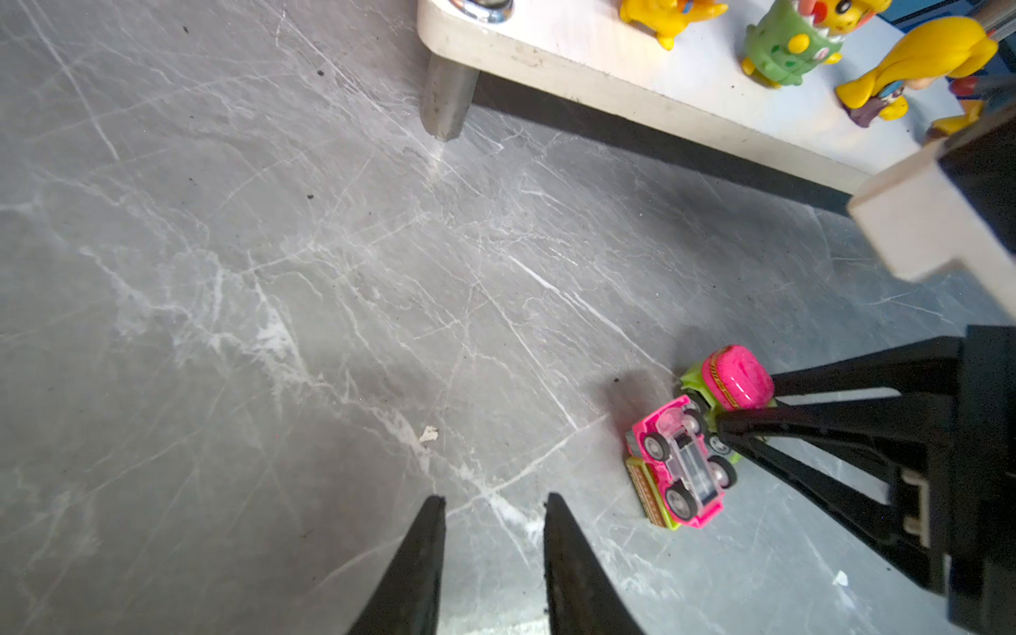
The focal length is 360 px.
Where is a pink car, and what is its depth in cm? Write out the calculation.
Location: (682, 479)
Edge pixels: (638, 491), (707, 452)
Apparent size = sqrt((707 - 638)^2 + (491 - 452)^2) = 79 px
Actual size ≈ 3.5 cm
Distance = focal length * actual size / apparent size = 360 * 3.5 / 79 = 15.9 cm
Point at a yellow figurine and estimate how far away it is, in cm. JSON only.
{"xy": [876, 91], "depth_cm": 22.0}
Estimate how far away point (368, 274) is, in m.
0.159
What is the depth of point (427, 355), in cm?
15.8
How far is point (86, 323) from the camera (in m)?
0.121
